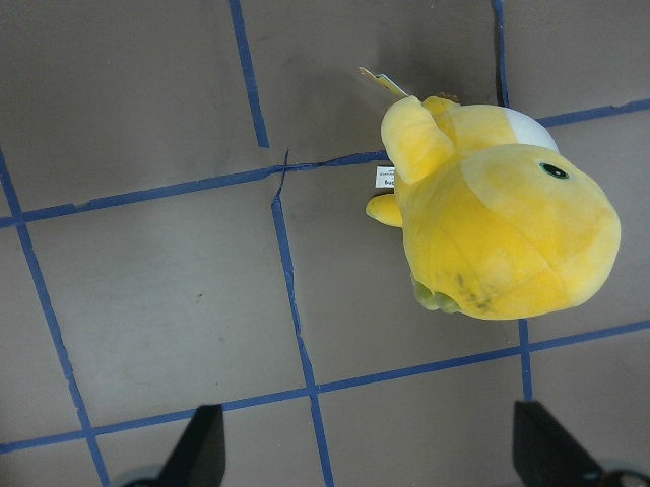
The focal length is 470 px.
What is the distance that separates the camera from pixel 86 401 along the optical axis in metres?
0.50

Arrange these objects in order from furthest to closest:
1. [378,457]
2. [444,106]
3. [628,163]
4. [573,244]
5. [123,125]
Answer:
[378,457], [628,163], [123,125], [444,106], [573,244]

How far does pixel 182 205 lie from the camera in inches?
18.03

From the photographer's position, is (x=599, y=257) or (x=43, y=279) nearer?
(x=599, y=257)

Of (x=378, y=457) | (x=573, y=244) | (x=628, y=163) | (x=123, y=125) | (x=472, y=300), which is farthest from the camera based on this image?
(x=378, y=457)

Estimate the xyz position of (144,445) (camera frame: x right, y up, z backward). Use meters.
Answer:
(-0.197, -0.218, -0.511)

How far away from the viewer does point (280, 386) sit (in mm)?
506

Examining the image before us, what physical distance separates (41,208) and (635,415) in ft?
2.22

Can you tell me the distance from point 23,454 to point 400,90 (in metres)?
0.54

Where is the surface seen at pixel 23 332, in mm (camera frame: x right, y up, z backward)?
(-306, -88, -475)

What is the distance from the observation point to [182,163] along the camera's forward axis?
1.475 ft

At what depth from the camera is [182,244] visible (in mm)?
466

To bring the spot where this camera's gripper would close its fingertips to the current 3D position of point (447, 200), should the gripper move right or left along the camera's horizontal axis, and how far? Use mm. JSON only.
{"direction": "right", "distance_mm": 59}

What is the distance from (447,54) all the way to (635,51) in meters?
0.19

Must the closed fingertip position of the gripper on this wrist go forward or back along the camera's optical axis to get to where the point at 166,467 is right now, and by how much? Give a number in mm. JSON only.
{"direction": "back", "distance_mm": 48}

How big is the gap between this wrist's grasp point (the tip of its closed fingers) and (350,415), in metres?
0.38

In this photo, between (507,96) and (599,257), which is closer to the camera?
(599,257)

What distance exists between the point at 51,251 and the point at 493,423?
19.77 inches

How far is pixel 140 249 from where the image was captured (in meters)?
0.47

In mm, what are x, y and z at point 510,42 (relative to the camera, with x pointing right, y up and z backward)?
(174, 192, -444)

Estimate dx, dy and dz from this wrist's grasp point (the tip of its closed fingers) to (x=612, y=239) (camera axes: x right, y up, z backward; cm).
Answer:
(14.4, 6.1, -9.6)

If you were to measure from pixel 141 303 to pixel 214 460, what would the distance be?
375 mm

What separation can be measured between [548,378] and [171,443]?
422 millimetres

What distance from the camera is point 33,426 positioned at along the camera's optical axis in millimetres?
498

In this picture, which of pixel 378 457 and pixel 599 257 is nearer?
pixel 599 257

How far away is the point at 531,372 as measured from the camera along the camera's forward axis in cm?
52.1

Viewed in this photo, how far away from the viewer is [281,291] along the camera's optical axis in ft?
1.58
